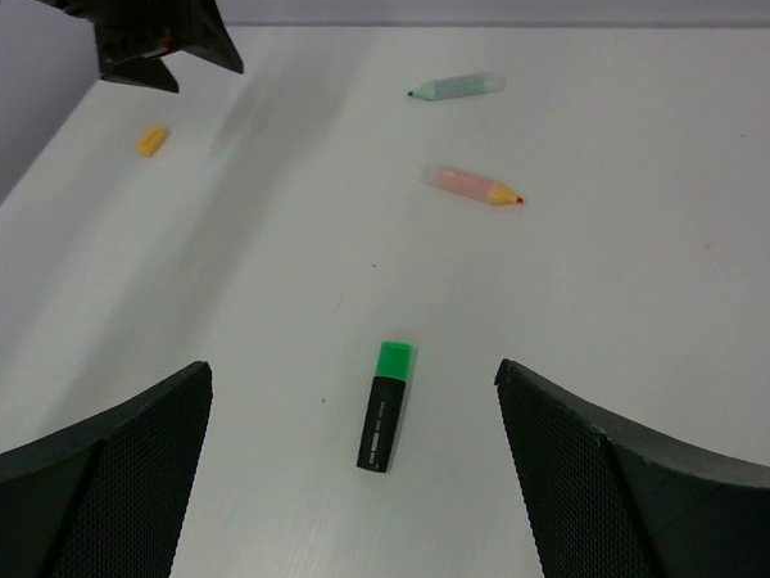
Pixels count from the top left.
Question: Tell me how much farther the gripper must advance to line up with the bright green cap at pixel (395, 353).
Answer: 16cm.

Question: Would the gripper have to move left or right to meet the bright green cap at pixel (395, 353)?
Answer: I'm going with right.

